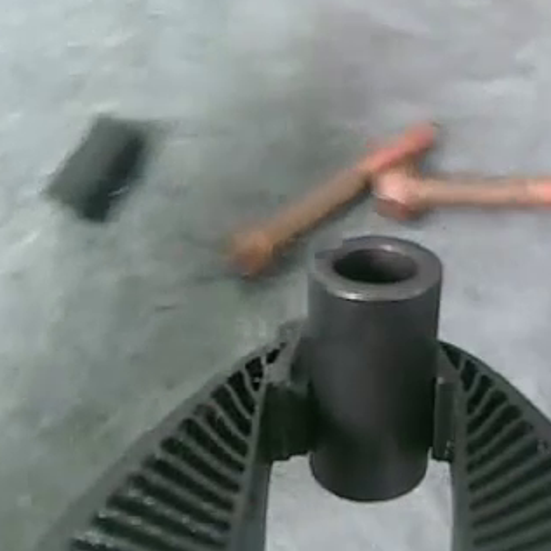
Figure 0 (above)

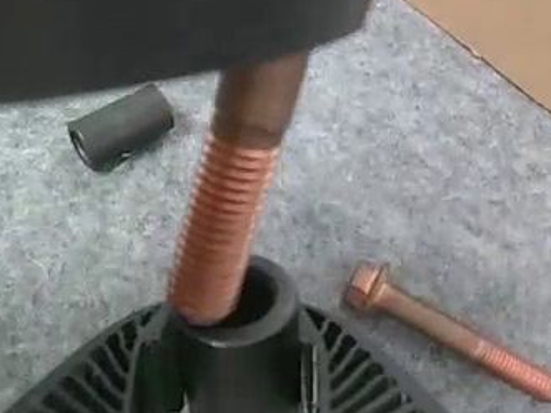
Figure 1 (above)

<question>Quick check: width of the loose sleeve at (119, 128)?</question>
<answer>2.0 centimetres.</answer>
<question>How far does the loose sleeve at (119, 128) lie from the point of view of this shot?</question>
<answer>26.5 centimetres.</answer>
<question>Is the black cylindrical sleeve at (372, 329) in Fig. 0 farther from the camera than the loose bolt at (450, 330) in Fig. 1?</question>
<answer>No.</answer>
